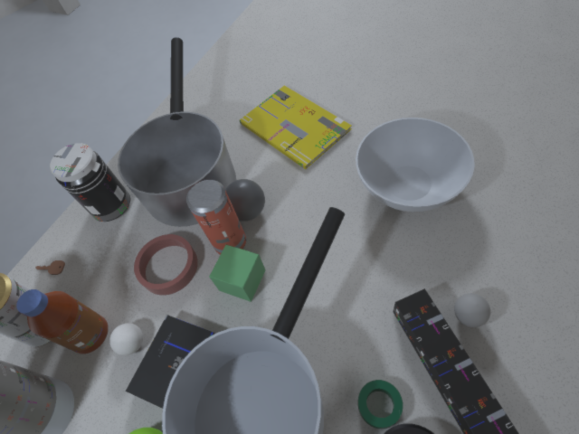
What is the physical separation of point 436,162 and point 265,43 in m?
0.482

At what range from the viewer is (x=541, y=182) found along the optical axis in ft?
2.103

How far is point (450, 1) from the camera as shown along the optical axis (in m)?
0.911

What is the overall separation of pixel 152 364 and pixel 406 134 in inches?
20.22

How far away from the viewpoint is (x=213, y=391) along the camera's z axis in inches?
21.10

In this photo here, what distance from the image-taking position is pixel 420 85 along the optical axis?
0.786 m

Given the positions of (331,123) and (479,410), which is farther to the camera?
(331,123)

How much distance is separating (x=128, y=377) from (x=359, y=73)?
672 millimetres

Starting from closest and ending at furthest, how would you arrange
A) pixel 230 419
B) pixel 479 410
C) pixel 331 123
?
pixel 479 410, pixel 230 419, pixel 331 123

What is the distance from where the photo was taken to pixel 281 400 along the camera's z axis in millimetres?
520

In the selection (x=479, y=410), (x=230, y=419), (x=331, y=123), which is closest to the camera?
(x=479, y=410)

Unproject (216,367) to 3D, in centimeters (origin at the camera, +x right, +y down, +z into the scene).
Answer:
(-9.5, 19.7, 54.3)

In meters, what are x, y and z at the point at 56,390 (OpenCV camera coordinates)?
(-0.298, 0.221, 0.530)

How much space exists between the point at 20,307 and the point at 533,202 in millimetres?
709

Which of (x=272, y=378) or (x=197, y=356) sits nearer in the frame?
(x=197, y=356)

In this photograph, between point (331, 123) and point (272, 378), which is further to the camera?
point (331, 123)

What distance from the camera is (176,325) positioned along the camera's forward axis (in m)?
0.567

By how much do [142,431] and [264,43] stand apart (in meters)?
0.777

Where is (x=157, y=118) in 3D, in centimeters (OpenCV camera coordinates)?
(-22.0, -16.4, 69.4)

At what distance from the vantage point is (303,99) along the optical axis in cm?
79.5

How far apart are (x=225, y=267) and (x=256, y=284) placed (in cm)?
5.5

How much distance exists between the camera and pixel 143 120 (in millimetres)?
2201

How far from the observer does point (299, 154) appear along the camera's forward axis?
2.371 ft
